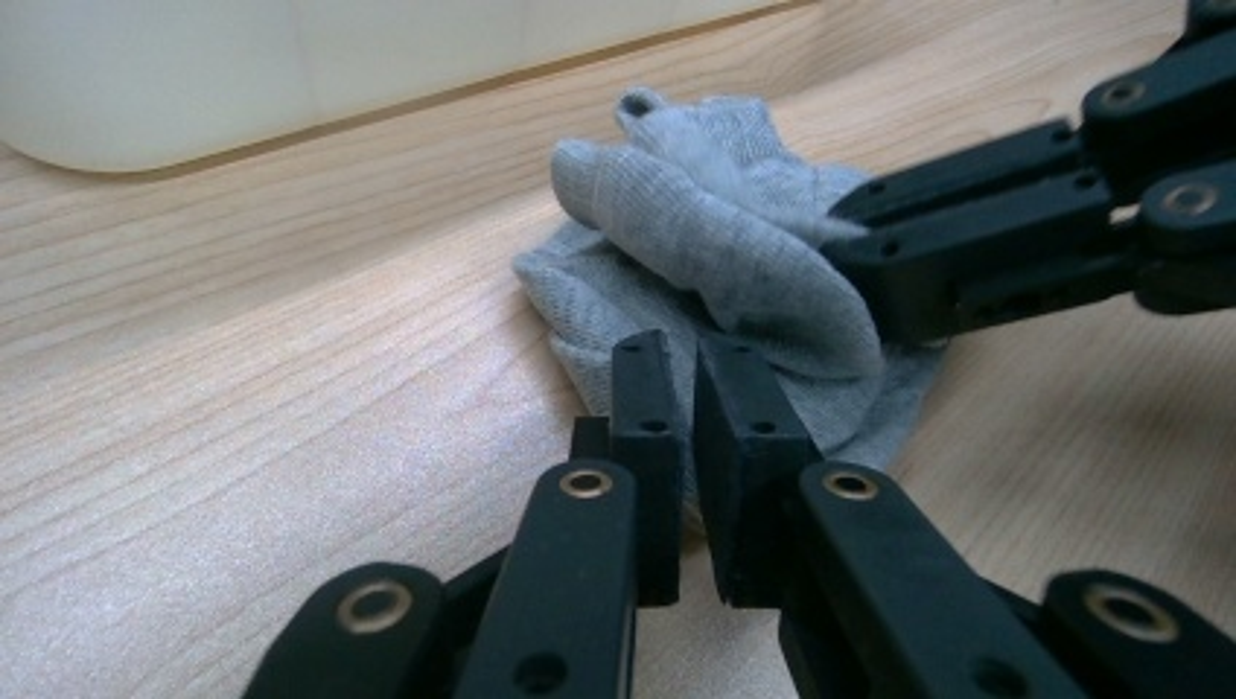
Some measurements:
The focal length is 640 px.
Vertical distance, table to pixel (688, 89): 0 millimeters
